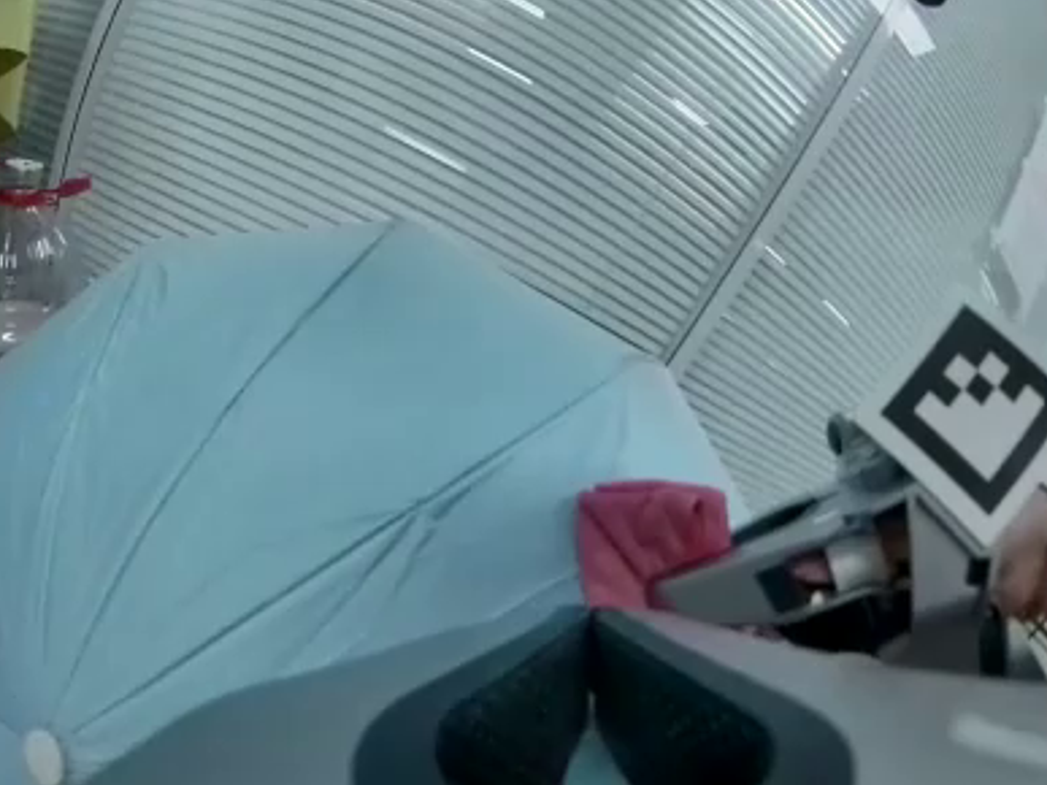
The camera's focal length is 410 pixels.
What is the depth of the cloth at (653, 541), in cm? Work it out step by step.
Actual size ≈ 4.7 cm
Opposite edges: (653, 483), (653, 583)
Apparent size = 583 - 483 = 100 px
Depth = focal length · actual size / apparent size = 410 · 4.7 / 100 = 19.3 cm
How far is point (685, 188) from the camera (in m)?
0.577
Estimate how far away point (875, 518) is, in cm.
12.5
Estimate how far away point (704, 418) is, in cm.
74.9
